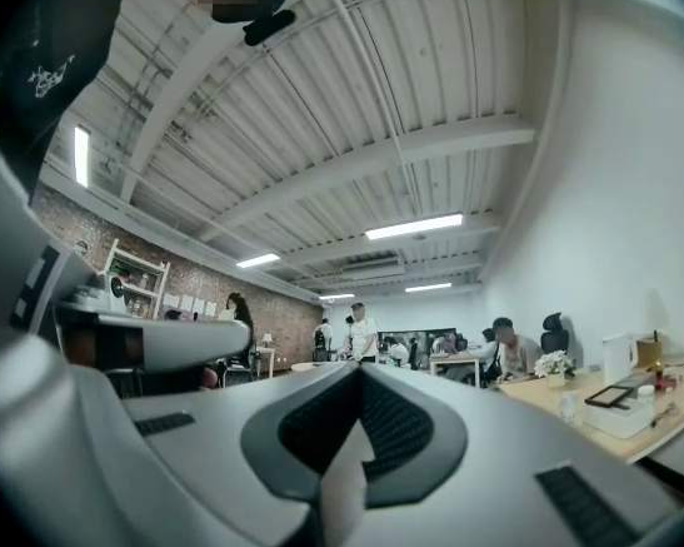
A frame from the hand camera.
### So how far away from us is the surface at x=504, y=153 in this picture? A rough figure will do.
1.6 m from the camera.

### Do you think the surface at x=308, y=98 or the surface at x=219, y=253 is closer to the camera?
Closer: the surface at x=308, y=98

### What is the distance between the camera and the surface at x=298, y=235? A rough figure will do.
It's about 3.8 m away.

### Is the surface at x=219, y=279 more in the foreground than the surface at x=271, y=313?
yes

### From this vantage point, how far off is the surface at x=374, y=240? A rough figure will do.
3.5 m or so.

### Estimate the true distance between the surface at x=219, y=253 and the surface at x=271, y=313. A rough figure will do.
About 2.4 m apart.

